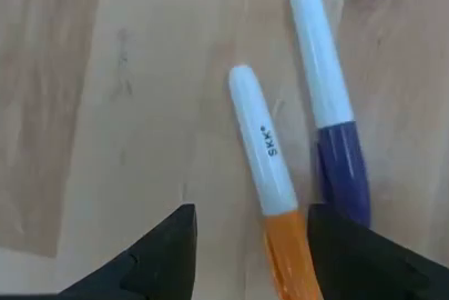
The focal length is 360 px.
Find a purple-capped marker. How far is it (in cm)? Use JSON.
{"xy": [343, 170], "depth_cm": 11.6}
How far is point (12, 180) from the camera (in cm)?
13.4
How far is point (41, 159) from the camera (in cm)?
13.3
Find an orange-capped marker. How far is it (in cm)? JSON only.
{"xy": [286, 233], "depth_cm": 11.8}
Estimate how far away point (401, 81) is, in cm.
12.6
